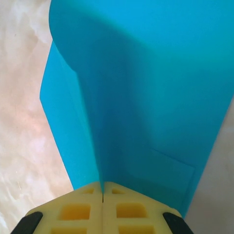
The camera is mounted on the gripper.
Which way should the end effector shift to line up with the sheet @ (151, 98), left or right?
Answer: right
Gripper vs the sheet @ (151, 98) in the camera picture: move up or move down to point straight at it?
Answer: up
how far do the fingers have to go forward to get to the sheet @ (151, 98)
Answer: 1.5 cm
